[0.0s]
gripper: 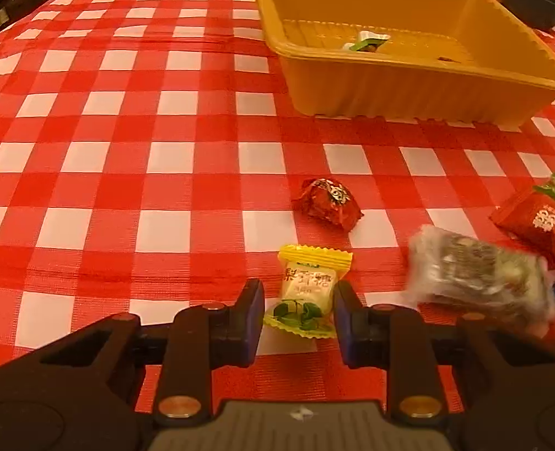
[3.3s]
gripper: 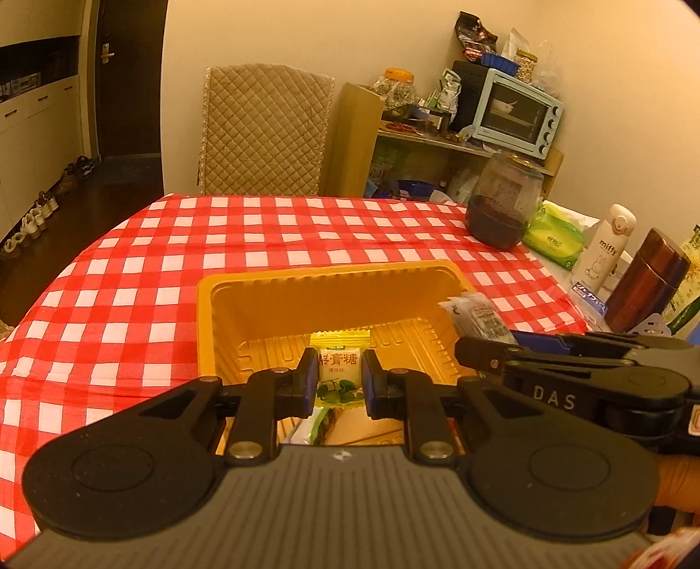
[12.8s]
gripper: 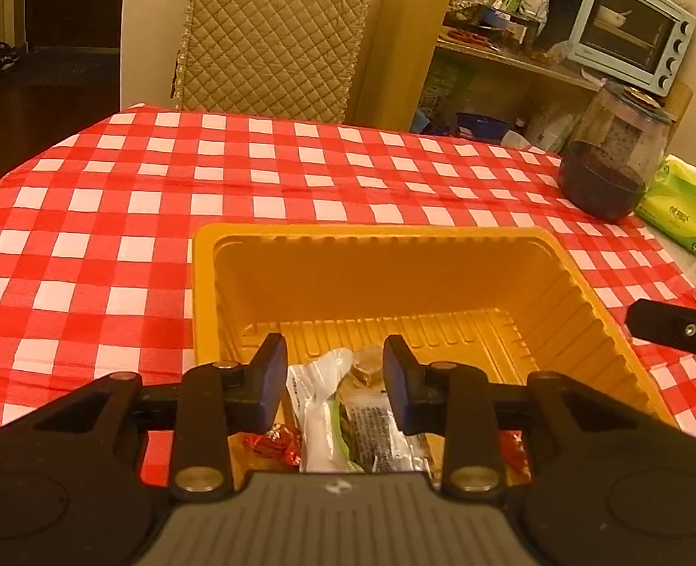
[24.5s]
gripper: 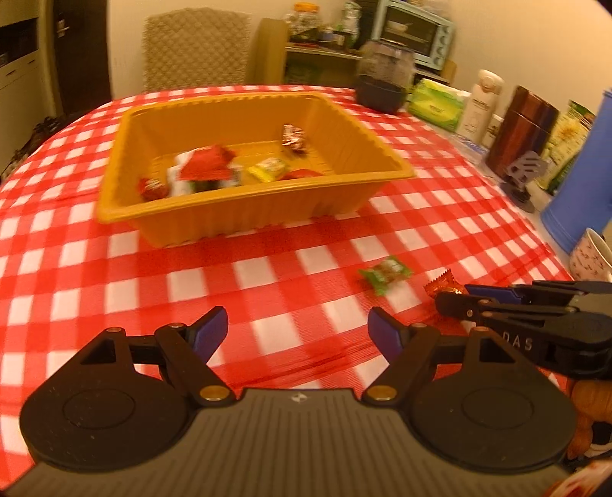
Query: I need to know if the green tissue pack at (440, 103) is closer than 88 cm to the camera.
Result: Yes.
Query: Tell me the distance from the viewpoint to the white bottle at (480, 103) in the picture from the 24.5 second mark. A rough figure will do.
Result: 46 cm.
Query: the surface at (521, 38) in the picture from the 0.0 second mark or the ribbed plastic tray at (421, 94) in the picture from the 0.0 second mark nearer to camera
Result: The ribbed plastic tray at (421, 94) in the picture from the 0.0 second mark.
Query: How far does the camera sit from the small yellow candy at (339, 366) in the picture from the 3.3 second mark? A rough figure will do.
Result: 14 cm.
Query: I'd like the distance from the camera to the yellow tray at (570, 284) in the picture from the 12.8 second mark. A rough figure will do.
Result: 33 cm.
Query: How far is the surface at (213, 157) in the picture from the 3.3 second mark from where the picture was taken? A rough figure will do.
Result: 98 cm.
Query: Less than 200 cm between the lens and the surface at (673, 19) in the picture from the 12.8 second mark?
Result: Yes.
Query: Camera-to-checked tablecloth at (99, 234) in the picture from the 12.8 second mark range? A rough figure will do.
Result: 34 cm.
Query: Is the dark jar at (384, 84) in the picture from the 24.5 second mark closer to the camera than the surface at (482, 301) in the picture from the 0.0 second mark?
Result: No.
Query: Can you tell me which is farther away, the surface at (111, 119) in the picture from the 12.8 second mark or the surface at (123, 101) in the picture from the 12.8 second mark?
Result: The surface at (123, 101) in the picture from the 12.8 second mark.
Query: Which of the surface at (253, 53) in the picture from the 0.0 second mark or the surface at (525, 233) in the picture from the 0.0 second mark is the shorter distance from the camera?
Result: The surface at (525, 233) in the picture from the 0.0 second mark.
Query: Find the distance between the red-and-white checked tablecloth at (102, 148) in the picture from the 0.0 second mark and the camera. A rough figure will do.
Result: 24 cm.
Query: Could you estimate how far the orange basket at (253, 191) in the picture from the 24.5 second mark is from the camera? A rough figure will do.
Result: 19 cm.
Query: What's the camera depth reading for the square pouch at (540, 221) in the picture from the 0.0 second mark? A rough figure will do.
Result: 21 cm.
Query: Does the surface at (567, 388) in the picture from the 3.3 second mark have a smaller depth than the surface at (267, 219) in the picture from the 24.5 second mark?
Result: Yes.
